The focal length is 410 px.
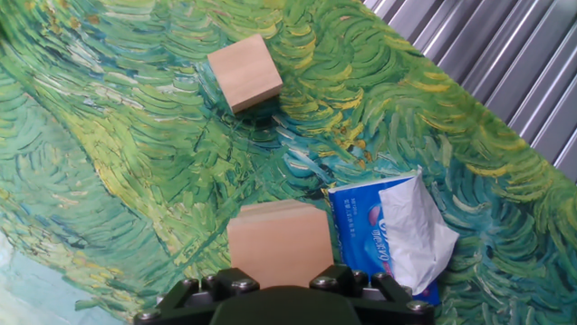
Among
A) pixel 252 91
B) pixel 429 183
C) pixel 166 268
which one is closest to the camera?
pixel 252 91

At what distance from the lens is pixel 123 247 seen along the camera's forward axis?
1.503ft

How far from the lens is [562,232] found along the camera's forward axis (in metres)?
0.512

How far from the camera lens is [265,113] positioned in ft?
1.582

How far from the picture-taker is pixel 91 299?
17.81 inches

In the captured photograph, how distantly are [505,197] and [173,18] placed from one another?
0.454 metres

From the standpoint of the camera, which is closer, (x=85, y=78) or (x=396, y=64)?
(x=85, y=78)

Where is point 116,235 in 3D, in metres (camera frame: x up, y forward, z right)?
(-0.081, 0.458, -0.191)

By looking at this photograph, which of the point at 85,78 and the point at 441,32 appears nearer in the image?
the point at 85,78

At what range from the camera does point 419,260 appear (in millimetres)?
439

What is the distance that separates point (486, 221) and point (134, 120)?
43.6 cm

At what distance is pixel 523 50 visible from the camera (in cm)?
52.3

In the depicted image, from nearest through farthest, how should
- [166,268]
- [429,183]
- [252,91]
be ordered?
[252,91], [166,268], [429,183]

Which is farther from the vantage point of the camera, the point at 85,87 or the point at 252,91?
the point at 85,87

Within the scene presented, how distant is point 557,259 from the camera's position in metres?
0.510

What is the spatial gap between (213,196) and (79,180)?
147mm

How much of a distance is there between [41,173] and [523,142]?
56.8 centimetres

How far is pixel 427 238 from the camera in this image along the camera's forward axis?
45.0 centimetres

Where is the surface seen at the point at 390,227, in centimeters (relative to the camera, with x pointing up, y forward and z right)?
(-7.0, 44.0, 11.0)

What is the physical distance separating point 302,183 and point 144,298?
21.7 centimetres

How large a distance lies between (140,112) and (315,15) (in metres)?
0.235

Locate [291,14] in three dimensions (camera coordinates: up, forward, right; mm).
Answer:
(177, 490, 3)

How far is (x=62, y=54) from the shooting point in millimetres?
461
